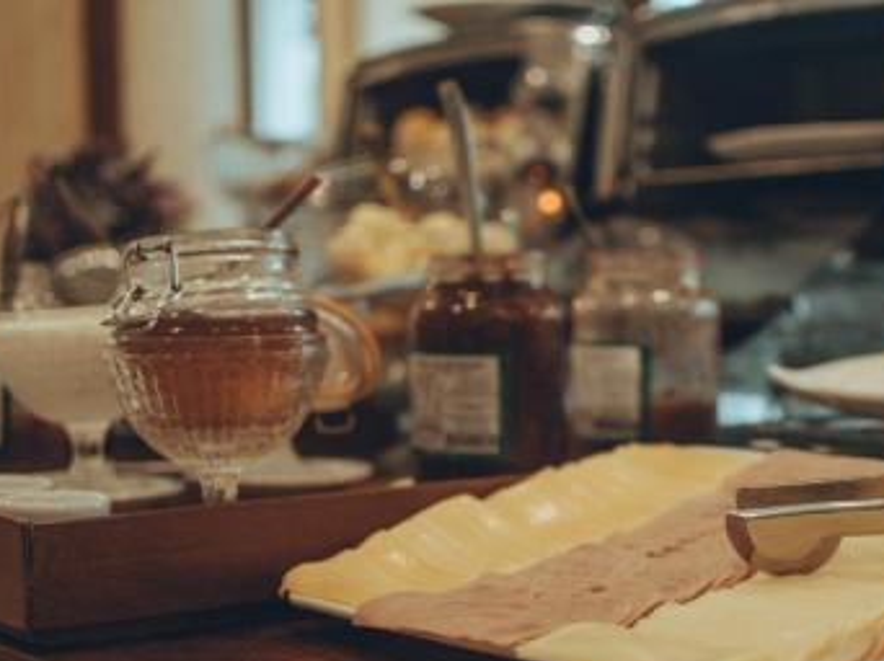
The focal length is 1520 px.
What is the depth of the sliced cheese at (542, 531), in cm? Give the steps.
Edges: (284, 594), (756, 453)
True size ≈ 30.2 cm
Size in pixels = √((756 - 284)² + (594 - 453)²) = 493 px
Depth = focal length · true size / size in pixels = 1520 · 30.2 / 493 = 93.1 cm
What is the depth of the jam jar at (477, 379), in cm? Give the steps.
Edges: (487, 252), (487, 474)
True size ≈ 16.3 cm
Size in pixels = 474 - 252 = 222 px
Depth = focal length · true size / size in pixels = 1520 · 16.3 / 222 = 111.6 cm
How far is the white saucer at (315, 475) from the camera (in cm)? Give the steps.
Edges: (245, 473), (374, 473)
True size ≈ 9.4 cm
Size in pixels = 374 - 245 = 129 px
Depth = focal length · true size / size in pixels = 1520 · 9.4 / 129 = 110.8 cm
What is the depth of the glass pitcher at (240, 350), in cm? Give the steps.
Edges: (133, 241), (293, 436)
True size ≈ 15.3 cm
Size in pixels = √((293 - 133)² + (436 - 241)²) = 252 px
Depth = focal length · true size / size in pixels = 1520 · 15.3 / 252 = 92.3 cm
